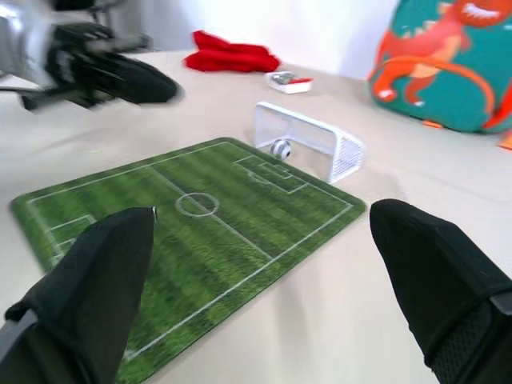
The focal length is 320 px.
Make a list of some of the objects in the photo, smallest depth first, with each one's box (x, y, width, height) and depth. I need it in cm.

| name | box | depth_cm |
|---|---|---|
| green soccer field mat | [12, 138, 354, 246] | 26.1 |
| small soccer ball | [270, 139, 21, 22] | 37.5 |
| teal dinosaur backpack | [369, 0, 143, 133] | 48.3 |
| small white box | [265, 72, 48, 22] | 62.6 |
| red cloth | [184, 31, 97, 41] | 73.9 |

